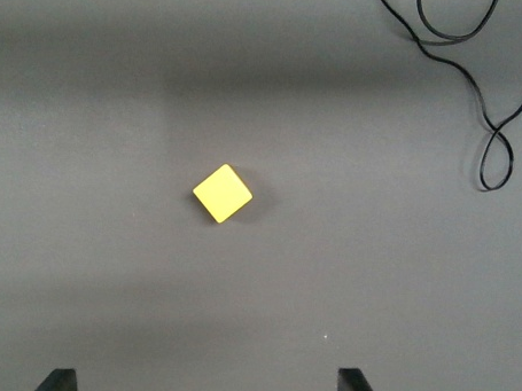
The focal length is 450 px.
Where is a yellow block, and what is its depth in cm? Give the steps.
Location: (223, 192)
Edge pixels: (206, 207), (240, 179)
Size in the image = sqrt((240 - 206)^2 + (207 - 179)^2) = 44 px
Physical size: about 5.0 cm
Distance = focal length * physical size / size in the image = 450 * 5.0 / 44 = 51.1 cm
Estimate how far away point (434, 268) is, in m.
0.567
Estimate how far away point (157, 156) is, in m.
0.561
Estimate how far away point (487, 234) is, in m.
0.559
